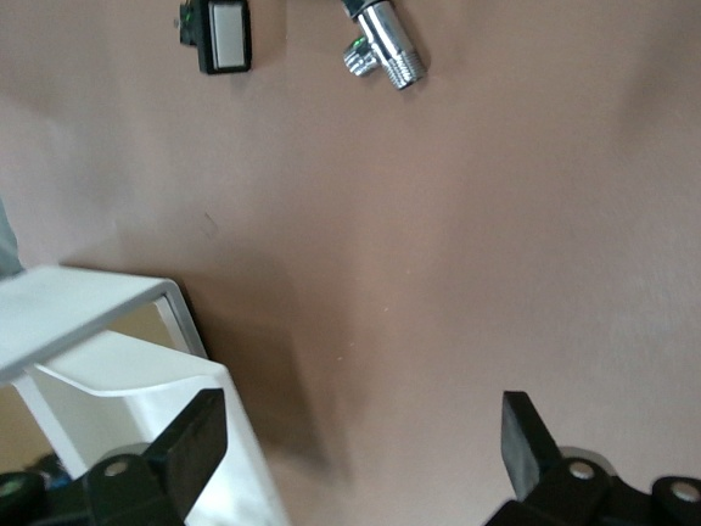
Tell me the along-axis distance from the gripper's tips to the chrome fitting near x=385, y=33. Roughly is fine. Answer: 0.10 m.
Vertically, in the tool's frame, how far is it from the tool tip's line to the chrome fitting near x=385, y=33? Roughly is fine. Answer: Up by 0.16 m.
